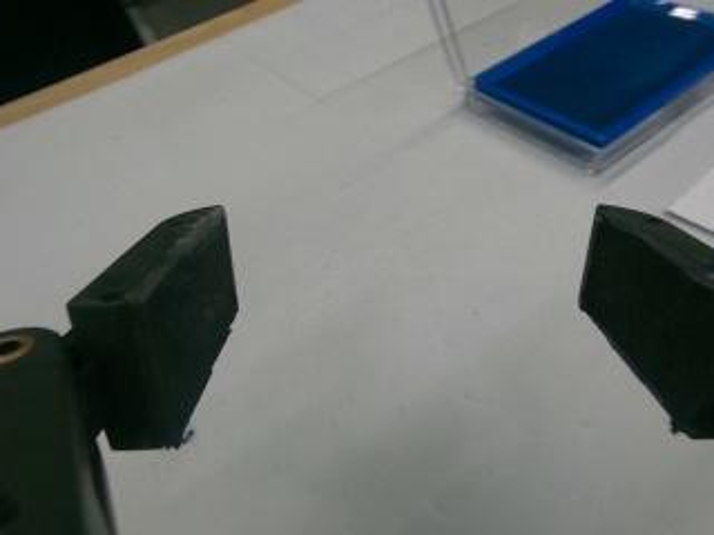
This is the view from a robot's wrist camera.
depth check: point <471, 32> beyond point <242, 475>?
yes
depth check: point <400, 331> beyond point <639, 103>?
no
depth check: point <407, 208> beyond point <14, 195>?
no
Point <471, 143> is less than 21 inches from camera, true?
yes
